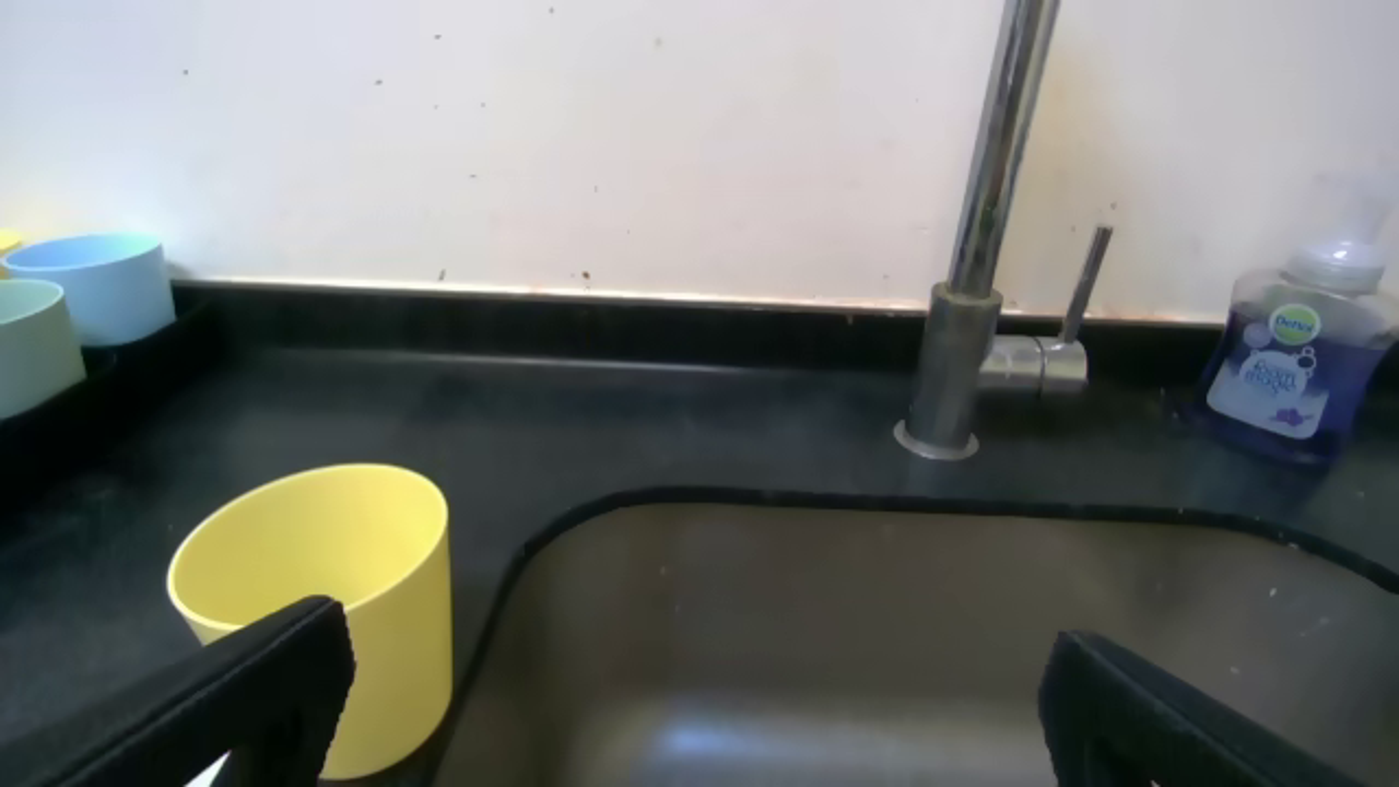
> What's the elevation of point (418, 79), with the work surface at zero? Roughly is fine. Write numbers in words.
seven inches
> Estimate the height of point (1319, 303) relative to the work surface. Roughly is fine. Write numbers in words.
three inches
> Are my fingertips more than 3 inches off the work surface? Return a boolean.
true
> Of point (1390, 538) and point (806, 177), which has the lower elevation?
point (1390, 538)
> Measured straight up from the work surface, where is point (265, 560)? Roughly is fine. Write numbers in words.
two inches
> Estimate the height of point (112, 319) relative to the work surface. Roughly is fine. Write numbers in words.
two inches
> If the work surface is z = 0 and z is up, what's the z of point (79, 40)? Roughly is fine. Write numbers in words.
eight inches
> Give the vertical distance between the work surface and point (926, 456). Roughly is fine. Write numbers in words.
zero inches
